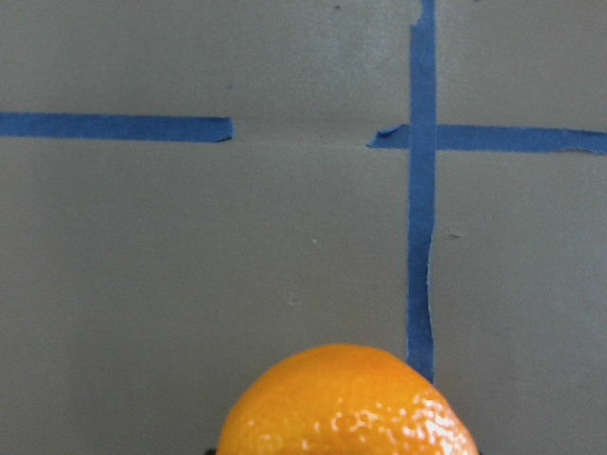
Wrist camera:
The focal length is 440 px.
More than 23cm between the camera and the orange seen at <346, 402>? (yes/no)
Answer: No
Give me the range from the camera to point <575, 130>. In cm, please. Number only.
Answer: 16.7
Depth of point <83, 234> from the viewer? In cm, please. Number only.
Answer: 16.6
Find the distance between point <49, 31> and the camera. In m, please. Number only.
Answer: 0.177
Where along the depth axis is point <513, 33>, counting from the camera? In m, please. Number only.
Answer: 0.173
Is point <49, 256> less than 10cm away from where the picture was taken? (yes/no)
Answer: No
